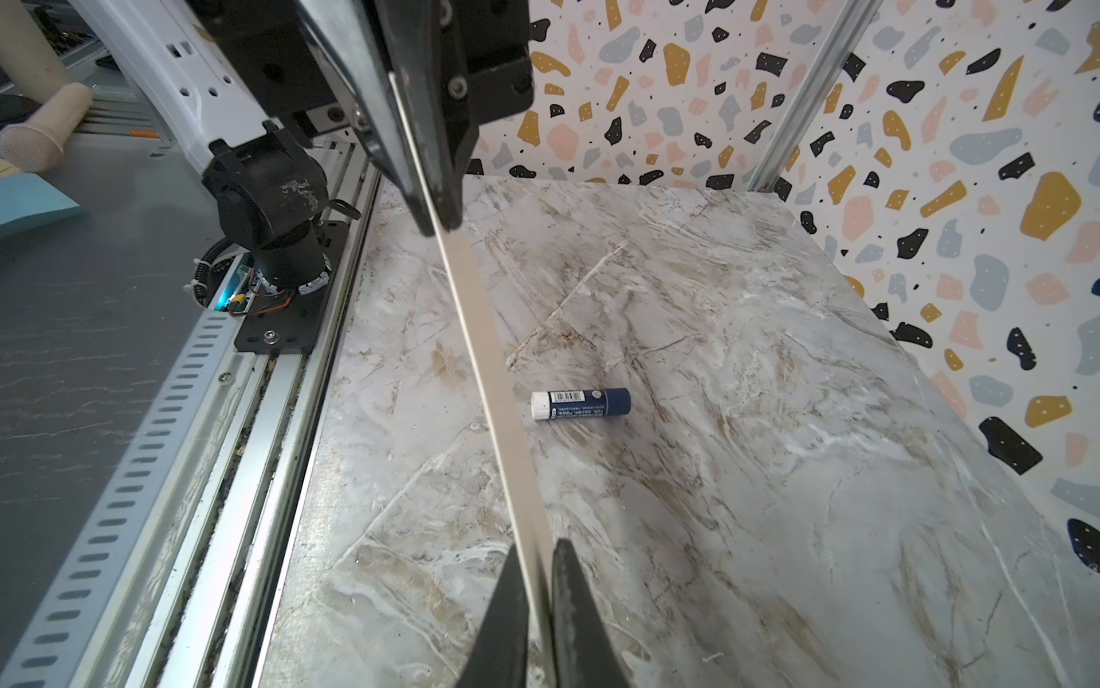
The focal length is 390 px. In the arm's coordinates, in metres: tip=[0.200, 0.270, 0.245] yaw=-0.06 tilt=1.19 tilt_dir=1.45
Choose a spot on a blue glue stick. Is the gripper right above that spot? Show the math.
Blue glue stick: at (580, 403)
Going straight down, the gripper lands at: (490, 655)
Gap right in the picture: about 0.071 m
Gap up in the picture: about 0.179 m
Picture right, in the arm's axes = (cos(yaw), sin(yaw)) = (cos(-0.06), sin(-0.06)) = (0.998, -0.060)
Picture up, in the arm's axes = (-sin(yaw), cos(yaw)) = (0.060, 0.998)
Move = gap right * picture right + gap up * picture up = 0.071 * (0.998, -0.060) + 0.179 * (0.060, 0.998) = (0.082, 0.174) m
Goal = tip + move = (0.200, 0.270) + (0.082, 0.174) = (0.282, 0.444) m
Distance to move = sqrt(0.082^2 + 0.174^2) = 0.192 m
Lined up (within 0.02 m)? 0.192 >= 0.02, so no
